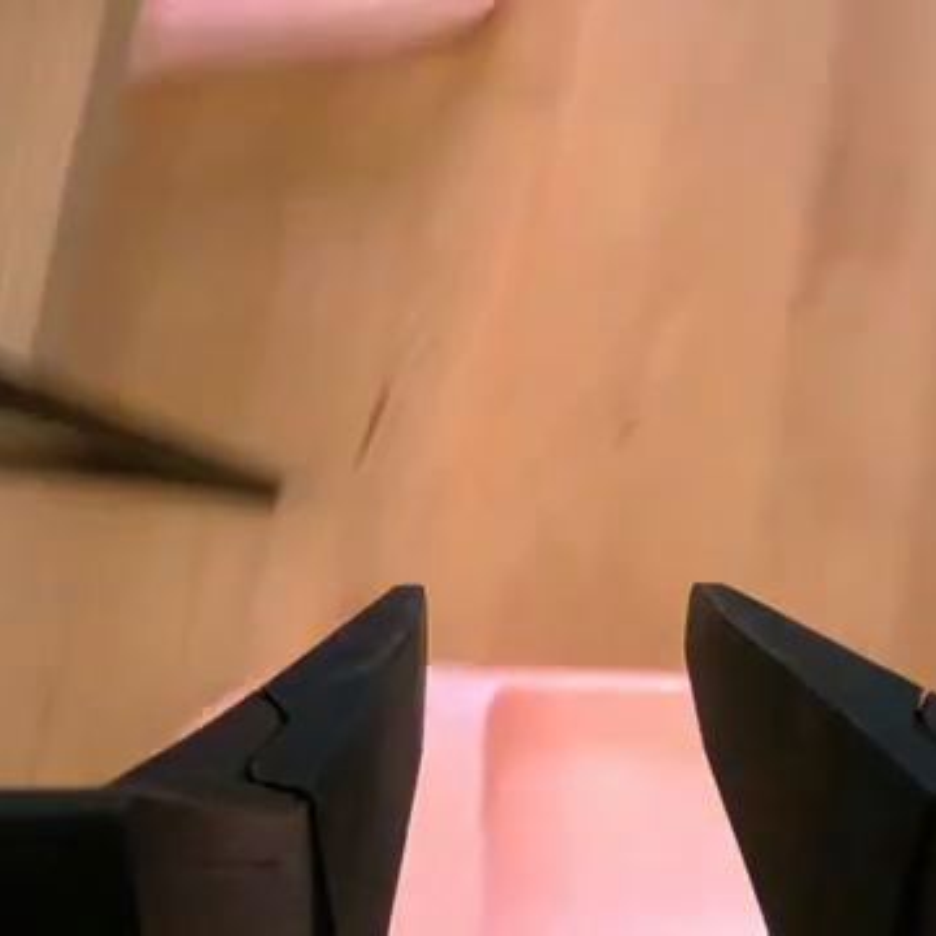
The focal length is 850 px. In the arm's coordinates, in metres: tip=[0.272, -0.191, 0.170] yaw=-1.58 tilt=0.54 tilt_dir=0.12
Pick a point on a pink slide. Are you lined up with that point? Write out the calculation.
Pink slide: pixel (570, 820)
Going straight down, the gripper lands at: (531, 630)
Error right in the image ≈ 0.012 m
Error up in the image ≈ -0.061 m
Image right, in the arm's axes = (cos(yaw), sin(yaw)) = (cos(-1.58), sin(-1.58)) = (-0.009, -1.000)
Image up, in the arm's axes = (-sin(yaw), cos(yaw)) = (1.000, -0.009)
Move = error right · image right + error up · image up = 0.012 · (-0.009, -1.000) + (-0.061) · (1.000, -0.009) = (-0.061, -0.011) m
Goal = tip + move = (0.272, -0.191) + (-0.061, -0.011) = (0.211, -0.202) m
Length of the move = √((-0.061)² + (-0.011)²) = 0.062 m
Lined up (within 0.02 m)? 0.062 ≥ 0.02, so no
